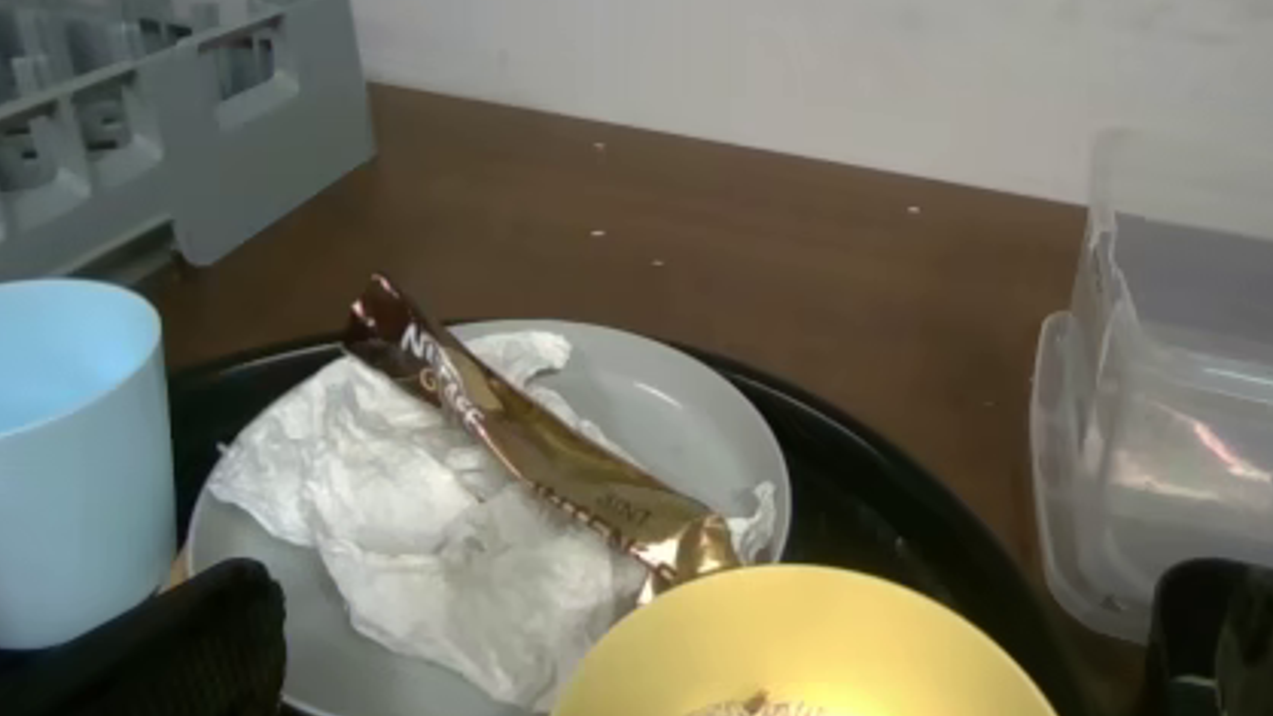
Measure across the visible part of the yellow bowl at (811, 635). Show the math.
Actual span ~ 10.9 cm
Opposite edges: (567, 684), (1030, 684)
Span in the image = 1030 - 567 = 463 px
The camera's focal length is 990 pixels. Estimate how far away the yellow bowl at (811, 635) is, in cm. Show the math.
Depth = focal length * actual span / span in the image = 990 * 10.9 / 463 = 23.3 cm
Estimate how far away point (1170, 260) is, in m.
0.427
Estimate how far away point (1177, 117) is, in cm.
57.3
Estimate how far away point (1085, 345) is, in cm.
34.5
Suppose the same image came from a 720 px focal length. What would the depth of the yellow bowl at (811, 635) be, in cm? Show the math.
Depth = focal length * actual span / span in the image = 720 * 10.9 / 463 = 17.0 cm
